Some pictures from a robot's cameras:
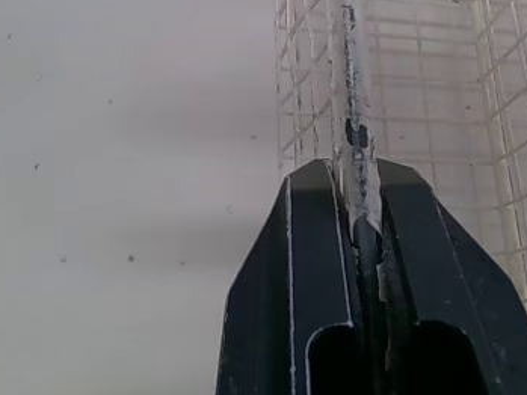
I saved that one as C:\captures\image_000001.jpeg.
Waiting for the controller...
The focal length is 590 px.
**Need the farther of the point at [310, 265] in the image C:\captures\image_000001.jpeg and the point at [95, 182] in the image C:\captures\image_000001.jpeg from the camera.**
the point at [95, 182] in the image C:\captures\image_000001.jpeg

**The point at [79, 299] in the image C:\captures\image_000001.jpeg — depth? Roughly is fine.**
170 mm

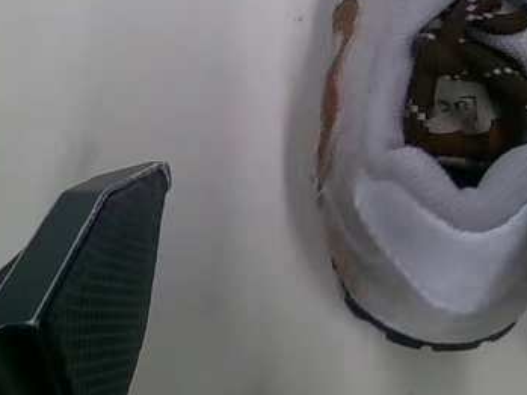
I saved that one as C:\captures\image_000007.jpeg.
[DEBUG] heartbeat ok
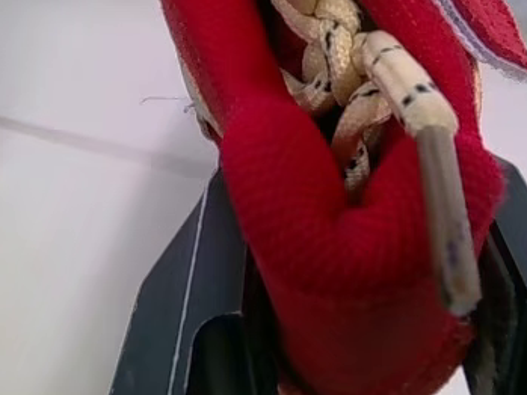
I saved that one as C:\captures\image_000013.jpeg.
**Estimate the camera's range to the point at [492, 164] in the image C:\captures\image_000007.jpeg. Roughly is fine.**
110 mm

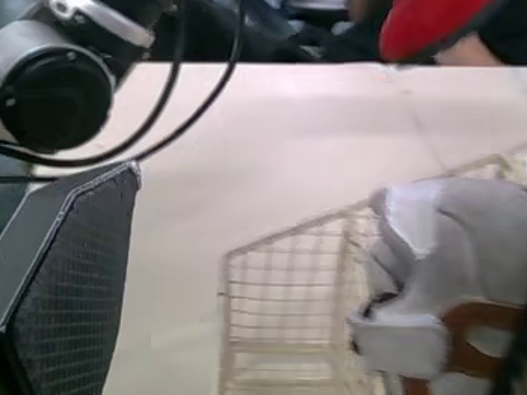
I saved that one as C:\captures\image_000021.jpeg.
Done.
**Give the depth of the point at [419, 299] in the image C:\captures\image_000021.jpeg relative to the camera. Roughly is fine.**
197 mm

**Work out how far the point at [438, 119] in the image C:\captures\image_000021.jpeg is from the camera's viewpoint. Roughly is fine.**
674 mm

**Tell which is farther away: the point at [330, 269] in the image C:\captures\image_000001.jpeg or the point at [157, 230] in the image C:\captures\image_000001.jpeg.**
the point at [157, 230] in the image C:\captures\image_000001.jpeg

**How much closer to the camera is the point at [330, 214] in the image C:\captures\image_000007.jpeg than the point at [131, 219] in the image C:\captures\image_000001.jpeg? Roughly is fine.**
52 mm

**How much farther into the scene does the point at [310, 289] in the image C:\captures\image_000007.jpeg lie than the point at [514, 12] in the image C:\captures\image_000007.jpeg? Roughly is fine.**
31 mm

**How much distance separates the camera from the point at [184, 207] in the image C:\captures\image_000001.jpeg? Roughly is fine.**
181 mm

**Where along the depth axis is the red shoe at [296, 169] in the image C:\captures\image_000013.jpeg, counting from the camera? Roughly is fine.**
61 mm

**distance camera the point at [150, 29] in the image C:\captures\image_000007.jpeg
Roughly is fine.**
193 mm

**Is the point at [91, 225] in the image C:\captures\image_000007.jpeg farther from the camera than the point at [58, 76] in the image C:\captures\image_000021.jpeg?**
no

